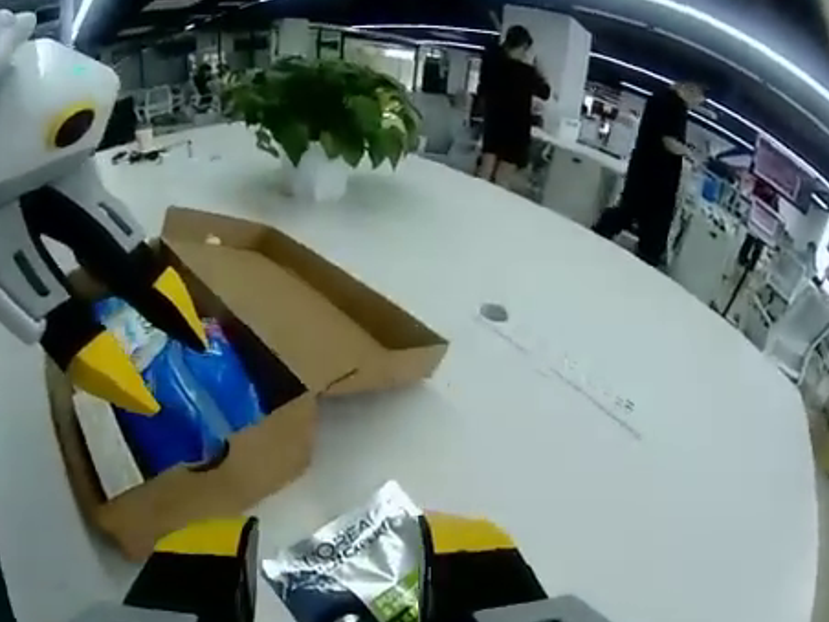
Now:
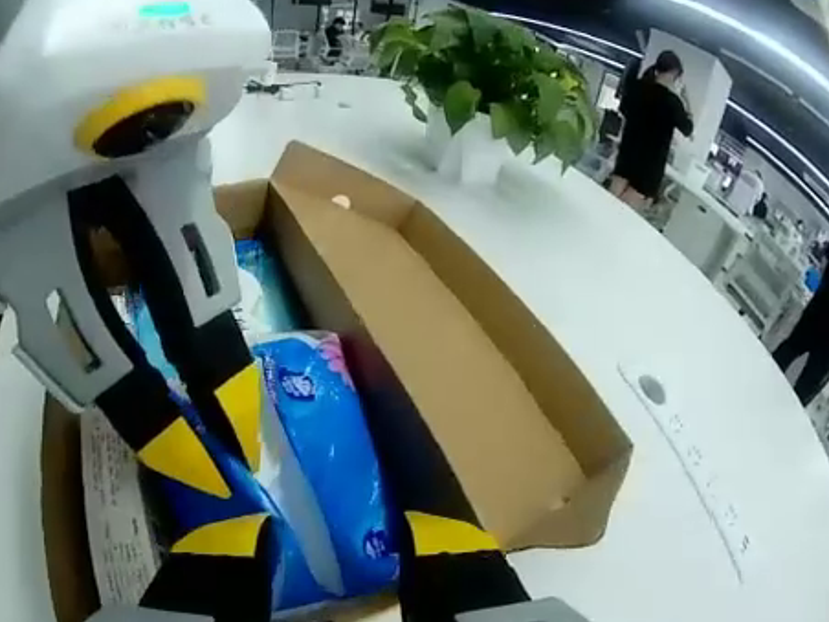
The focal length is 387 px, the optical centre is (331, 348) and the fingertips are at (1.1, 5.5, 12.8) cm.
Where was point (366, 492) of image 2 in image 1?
[251, 402]
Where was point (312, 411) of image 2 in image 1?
[209, 361]
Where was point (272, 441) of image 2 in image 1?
[185, 377]
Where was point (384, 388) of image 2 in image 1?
[246, 340]
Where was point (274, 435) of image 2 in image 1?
[185, 375]
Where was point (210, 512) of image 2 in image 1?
[152, 430]
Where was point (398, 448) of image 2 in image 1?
[264, 375]
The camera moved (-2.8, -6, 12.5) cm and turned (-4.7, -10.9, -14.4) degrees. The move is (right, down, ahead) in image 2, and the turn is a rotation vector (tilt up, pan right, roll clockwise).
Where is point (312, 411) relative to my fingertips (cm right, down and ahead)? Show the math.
Same point in image 1: (209, 361)
Lens distortion: small
Without the rotation = (209, 361) rotated by (4.7, 10.9, 14.4) degrees = (290, 309)
Parallax in y = 309 - 411 = -102 px
Pixels from centre = 309 - 348 = -39 px
Depth = (focal length * move down - pixels from centre * move ahead) / parallax = (387 * (-6) - (-39) * 12.5) / (-102) = (-2322 - (-487.5)) / (-102) = -1834.5 / (-102) = 18.0 cm
Right of the camera = (x - centre x) * depth / focal length = (312 - 331) * 18.0 / 387 = -0.9 cm
Down from the camera = (y - centre y) * depth / focal length = (411 - 348) * 18.0 / 387 = 2.9 cm
From the fingertips = (right, down, depth) - fingertips = (-0.9, 2.9, 18.0) - (1.1, 5.5, 12.8) = (-2.0, -2.6, 5.2) cm
If I closed now, would that point be between the fingertips? no
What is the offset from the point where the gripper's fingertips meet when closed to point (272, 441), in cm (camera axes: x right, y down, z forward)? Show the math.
Same point in image 1: (185, 377)
Lens distortion: small
Without the rotation = (185, 377) rotated by (4.7, 10.9, 14.4) degrees = (265, 318)
Parallax in y = 318 - 441 = -123 px
Pixels from centre = 318 - 348 = -30 px
Depth = (focal length * move down - pixels from centre * move ahead) / parallax = (387 * (-6) - (-30) * 12.5) / (-123) = (-2322 - (-375)) / (-123) = -1947 / (-123) = 15.8 cm
Right of the camera = (x - centre x) * depth / focal length = (272 - 331) * 15.8 / 387 = -2.4 cm
Down from the camera = (y - centre y) * depth / focal length = (441 - 348) * 15.8 / 387 = 3.8 cm
From the fingertips = (right, down, depth) - fingertips = (-2.4, 3.8, 15.8) - (1.1, 5.5, 12.8) = (-3.5, -1.7, 3.0) cm
If I closed now, would that point be between the fingertips? no
